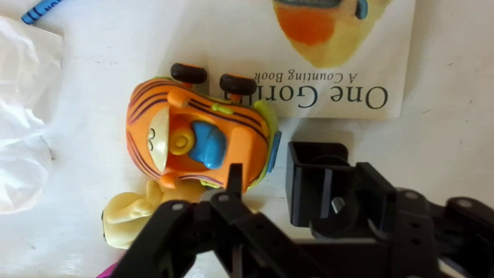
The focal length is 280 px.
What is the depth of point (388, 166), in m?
0.25
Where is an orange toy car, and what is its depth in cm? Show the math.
Pixel: (196, 132)
Edges: (127, 114), (277, 147)
Size in the image = sqrt((277 - 127)**2 + (147 - 114)**2) = 154 px
Physical size ~ 11.1 cm
Distance from the camera = focal length * physical size / size in the image = 280 * 11.1 / 154 = 20.2 cm
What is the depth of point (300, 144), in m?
0.24
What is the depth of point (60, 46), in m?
0.24
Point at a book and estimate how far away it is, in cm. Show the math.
Pixel: (319, 49)
Edges: (208, 59), (407, 59)
Size in the image = 407 - 208 = 199 px
Physical size ~ 15.4 cm
Distance from the camera = focal length * physical size / size in the image = 280 * 15.4 / 199 = 21.7 cm
